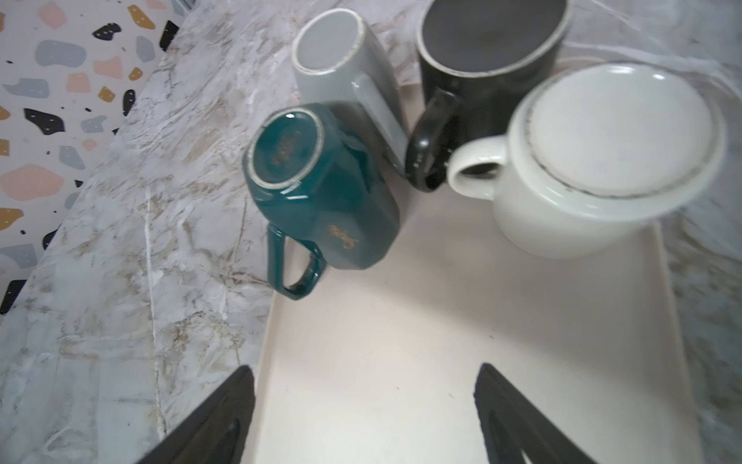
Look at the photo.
In the wrist view, the vertical jog that puts the tool tip in line with the white mug at (611,147) is seven centimetres up.
To bring the jaws onto the teal mug at (320,192) vertically in the wrist view, the gripper should travel four centimetres up.
The distance separating the black mug at (488,44) from the fingertips is sixteen centimetres.
The teal mug at (320,192) lies at roughly thirteen centimetres from the camera.
For alignment with the teal mug at (320,192), the direction of travel is left.
In the gripper's forward direction, the gap from the tips to the white mug at (611,147) measures six centimetres.
The lateral offset of the white mug at (611,147) from the gripper fingertips is eleven centimetres to the right.
